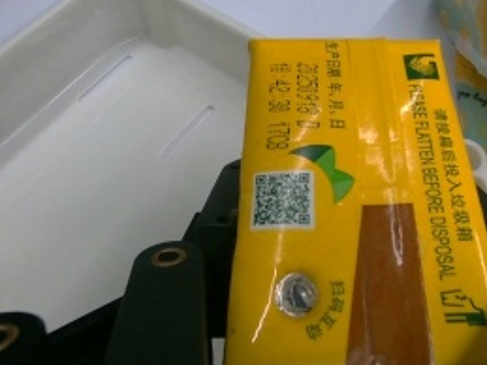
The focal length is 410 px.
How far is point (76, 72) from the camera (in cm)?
20.6
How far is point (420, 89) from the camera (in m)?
0.09
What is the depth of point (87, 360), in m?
0.07
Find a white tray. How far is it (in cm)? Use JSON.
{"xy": [46, 126], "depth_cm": 19.7}
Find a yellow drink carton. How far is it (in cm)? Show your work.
Position in the image: (365, 211)
Edges: (239, 213), (482, 213)
Size in pixels = 482 − 239 = 243 px
Physical size ≈ 4.5 cm
Distance = focal length × physical size / size in pixels = 410 × 4.5 / 243 = 7.6 cm
